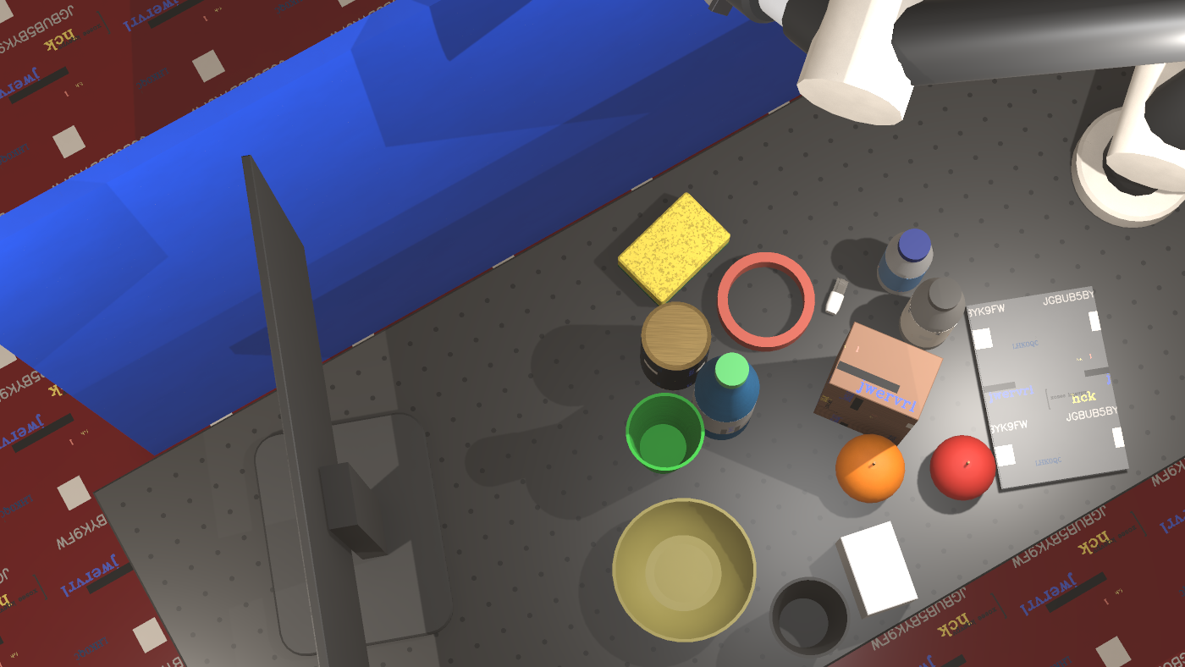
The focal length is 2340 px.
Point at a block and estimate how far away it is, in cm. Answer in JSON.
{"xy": [876, 570], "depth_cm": 222.2}
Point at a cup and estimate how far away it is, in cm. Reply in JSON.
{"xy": [809, 617], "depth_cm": 226.8}
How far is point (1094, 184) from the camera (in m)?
2.315
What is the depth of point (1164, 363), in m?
2.316
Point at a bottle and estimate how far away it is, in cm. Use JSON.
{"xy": [932, 313], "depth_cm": 219.7}
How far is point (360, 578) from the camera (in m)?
2.273
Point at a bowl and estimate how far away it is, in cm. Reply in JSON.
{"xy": [684, 570], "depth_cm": 227.8}
